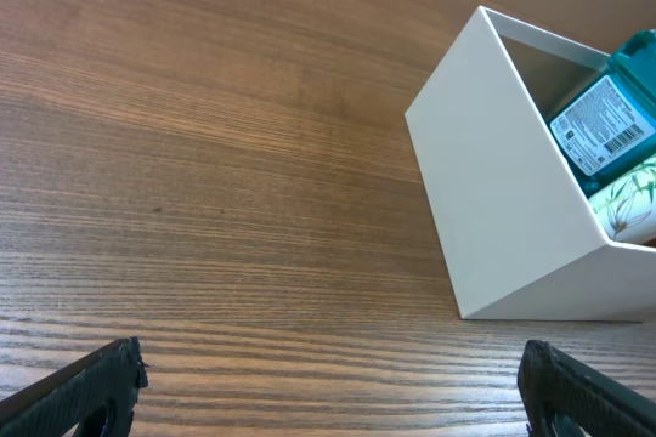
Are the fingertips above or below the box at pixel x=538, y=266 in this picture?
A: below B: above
A
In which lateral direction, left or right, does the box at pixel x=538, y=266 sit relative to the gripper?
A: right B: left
A
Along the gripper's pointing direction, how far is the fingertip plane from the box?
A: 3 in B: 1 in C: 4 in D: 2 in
C
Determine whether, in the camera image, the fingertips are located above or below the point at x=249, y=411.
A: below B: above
B
